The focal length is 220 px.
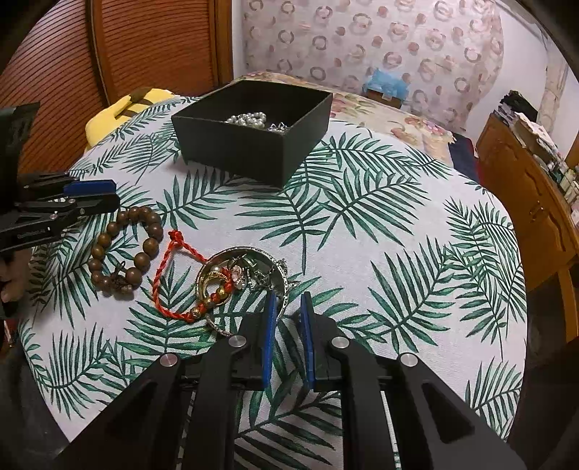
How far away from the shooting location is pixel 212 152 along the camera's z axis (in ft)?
0.635

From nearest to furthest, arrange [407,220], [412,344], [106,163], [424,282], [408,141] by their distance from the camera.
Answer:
[412,344] < [424,282] < [407,220] < [106,163] < [408,141]

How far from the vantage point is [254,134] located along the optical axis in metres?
0.156

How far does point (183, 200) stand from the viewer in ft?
0.613

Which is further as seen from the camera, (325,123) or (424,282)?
(325,123)

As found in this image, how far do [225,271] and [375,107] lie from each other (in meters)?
1.268

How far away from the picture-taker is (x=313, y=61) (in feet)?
4.916

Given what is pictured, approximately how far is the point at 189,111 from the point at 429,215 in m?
0.271

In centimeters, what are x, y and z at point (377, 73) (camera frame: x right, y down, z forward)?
(76.6, -146.6, 138.1)

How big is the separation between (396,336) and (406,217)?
111 mm

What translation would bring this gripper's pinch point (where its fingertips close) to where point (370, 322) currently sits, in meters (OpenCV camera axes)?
(0.053, 0.016, 0.006)

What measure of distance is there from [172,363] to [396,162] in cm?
27.8

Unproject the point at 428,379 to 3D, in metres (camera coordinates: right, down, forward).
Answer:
(0.046, 0.045, 0.053)

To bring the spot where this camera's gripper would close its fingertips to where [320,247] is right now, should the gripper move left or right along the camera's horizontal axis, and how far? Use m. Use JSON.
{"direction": "right", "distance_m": 0.023}

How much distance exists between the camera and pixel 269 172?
0.609ft

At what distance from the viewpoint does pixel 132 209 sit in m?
0.165

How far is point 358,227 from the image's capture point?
6.94 inches

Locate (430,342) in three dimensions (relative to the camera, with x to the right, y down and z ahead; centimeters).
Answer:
(10.2, 7.1, 12.5)

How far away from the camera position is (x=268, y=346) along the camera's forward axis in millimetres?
79

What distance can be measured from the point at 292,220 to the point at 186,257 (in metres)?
0.087

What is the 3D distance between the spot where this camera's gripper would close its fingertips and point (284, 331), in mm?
18

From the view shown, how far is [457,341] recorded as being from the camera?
0.405ft

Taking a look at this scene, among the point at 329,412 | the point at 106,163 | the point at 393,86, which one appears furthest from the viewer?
the point at 393,86

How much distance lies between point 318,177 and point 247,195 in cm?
7.1

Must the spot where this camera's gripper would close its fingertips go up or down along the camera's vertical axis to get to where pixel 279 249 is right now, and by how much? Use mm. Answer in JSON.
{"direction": "up", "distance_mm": 33}

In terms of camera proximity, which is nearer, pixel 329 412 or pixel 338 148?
pixel 329 412
